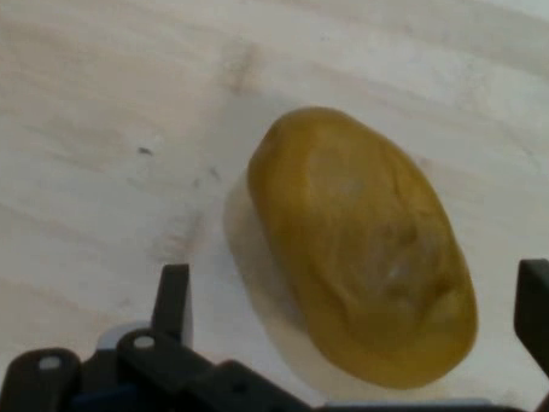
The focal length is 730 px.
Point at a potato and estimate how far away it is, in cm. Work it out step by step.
Pixel: (363, 243)
Endpoints: (302, 109), (428, 384)
Size in pixels = sqrt((428 - 302)^2 + (384 - 109)^2) = 302 px
Real size: about 9.3 cm
Distance = focal length * real size / size in pixels = 730 * 9.3 / 302 = 22.5 cm
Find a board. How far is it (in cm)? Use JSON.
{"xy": [68, 87], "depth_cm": 28.8}
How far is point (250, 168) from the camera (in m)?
0.24
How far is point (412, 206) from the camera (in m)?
0.22
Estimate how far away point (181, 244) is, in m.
0.27
